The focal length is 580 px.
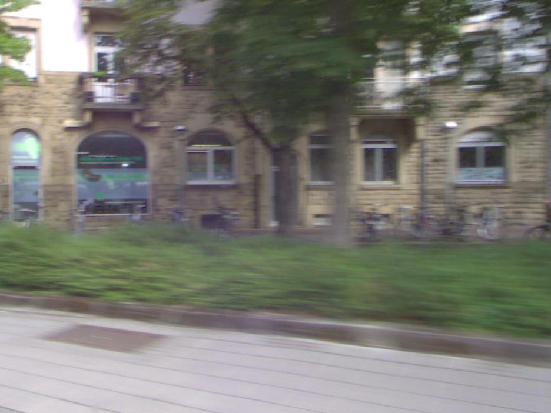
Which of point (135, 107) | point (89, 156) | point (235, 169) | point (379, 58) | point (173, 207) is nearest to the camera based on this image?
point (379, 58)

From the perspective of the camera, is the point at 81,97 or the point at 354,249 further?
the point at 81,97

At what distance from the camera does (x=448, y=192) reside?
76.2 feet

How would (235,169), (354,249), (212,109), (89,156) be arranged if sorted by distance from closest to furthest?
(354,249), (212,109), (235,169), (89,156)

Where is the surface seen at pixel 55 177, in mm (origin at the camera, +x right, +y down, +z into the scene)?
(-8055, -1027, 20275)

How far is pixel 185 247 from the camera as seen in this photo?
7953 mm

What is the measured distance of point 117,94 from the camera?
20587 millimetres

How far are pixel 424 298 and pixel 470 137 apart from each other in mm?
19377

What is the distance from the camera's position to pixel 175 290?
21.6ft

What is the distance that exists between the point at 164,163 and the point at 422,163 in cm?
993

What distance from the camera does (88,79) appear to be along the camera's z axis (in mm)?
20085

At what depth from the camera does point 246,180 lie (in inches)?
882

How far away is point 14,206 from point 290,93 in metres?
16.5

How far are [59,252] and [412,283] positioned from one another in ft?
15.2

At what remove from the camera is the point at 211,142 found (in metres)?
26.8

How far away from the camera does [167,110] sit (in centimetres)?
2167

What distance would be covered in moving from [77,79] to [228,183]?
6868 millimetres

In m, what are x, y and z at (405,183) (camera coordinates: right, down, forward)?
(4.91, -0.87, 23.45)

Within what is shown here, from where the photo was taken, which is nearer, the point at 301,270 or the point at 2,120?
the point at 301,270

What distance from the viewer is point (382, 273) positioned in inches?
256

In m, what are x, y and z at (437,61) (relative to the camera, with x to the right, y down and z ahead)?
(2.46, -2.18, 9.50)

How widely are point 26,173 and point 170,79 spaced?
6.47 metres

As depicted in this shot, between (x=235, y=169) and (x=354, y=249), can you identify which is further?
(x=235, y=169)
